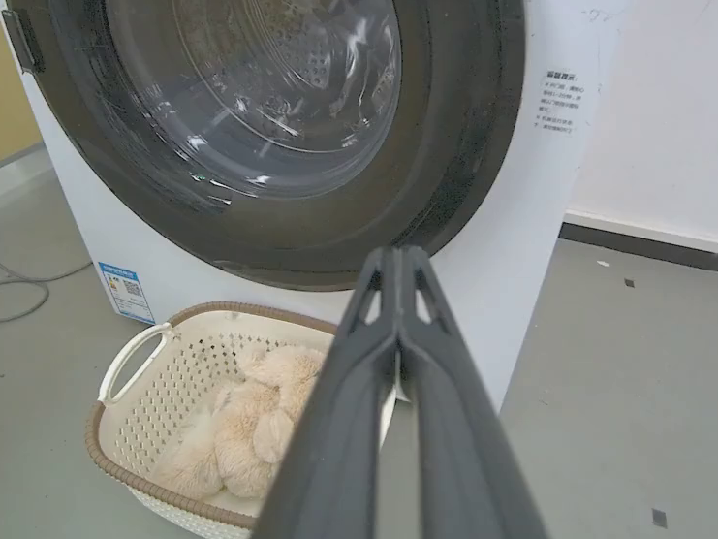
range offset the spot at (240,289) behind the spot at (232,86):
5.2 inches
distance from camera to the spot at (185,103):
20.4 inches
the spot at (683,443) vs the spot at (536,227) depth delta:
8.8 inches
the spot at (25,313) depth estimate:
33.2 inches
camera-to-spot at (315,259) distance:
19.5 inches
